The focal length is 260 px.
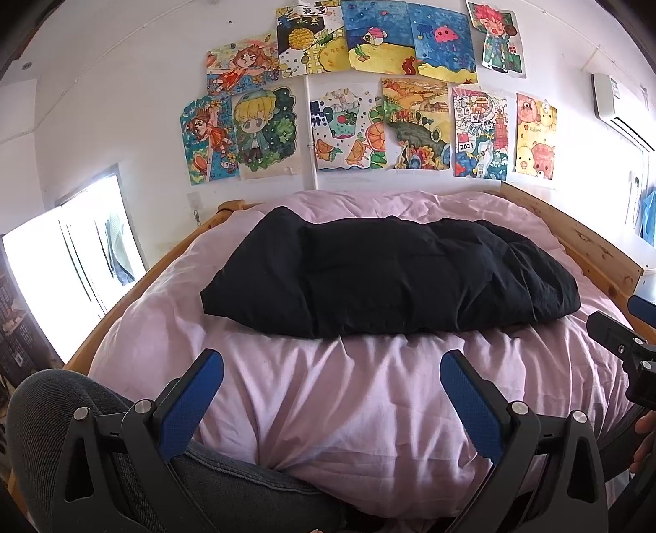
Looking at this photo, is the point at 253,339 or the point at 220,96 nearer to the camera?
the point at 253,339

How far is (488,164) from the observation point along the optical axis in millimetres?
838

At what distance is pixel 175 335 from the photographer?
0.256m

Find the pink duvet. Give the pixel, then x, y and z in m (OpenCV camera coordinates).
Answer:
(328, 405), at (0.000, 0.126, 0.209)

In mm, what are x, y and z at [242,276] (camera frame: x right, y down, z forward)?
(-102, 11, 297)

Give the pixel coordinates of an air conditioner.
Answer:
(622, 107)

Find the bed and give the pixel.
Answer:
(597, 263)

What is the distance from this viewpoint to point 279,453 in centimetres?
18.6

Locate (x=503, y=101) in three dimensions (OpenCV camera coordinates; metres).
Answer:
(0.698, -0.679, 0.695)

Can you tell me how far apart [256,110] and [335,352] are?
879 millimetres

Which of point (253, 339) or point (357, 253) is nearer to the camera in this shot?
point (253, 339)

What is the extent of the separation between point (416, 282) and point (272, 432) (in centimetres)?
21.3

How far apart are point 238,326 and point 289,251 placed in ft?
0.396

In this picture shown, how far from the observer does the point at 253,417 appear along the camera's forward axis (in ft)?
0.677

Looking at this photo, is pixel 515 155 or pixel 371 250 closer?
pixel 371 250

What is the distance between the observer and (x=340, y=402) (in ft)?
0.692

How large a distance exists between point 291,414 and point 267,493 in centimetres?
8.1

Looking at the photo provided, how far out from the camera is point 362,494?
0.497ft

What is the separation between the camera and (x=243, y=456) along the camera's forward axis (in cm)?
18.5

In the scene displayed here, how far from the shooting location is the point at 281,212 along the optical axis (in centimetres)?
44.8
